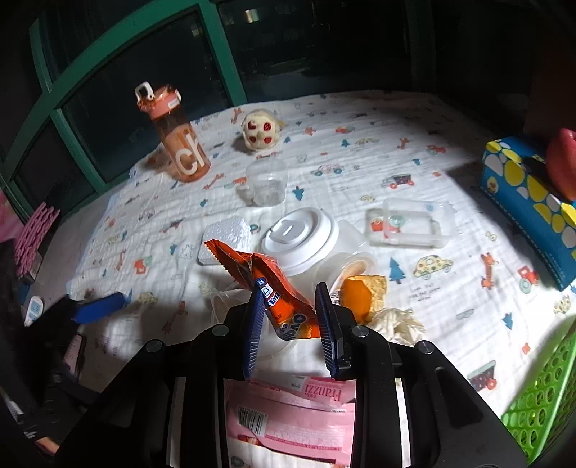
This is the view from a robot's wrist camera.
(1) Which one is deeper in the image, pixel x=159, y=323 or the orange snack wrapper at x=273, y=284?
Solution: Pixel x=159, y=323 is the farther one.
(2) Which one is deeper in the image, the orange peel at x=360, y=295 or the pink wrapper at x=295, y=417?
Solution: The orange peel is the farther one.
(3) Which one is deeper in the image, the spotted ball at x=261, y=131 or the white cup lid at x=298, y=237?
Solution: The spotted ball is the farther one.
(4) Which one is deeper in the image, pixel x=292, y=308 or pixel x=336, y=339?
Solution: Pixel x=292, y=308 is the farther one.
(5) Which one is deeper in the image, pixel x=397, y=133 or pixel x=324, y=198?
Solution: Pixel x=397, y=133 is the farther one.
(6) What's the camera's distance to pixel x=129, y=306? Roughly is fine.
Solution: Around 256 millimetres.
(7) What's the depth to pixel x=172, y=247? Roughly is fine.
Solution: Depth: 315 millimetres.
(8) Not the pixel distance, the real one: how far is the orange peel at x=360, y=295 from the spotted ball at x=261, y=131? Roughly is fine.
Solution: Estimated: 359 millimetres.
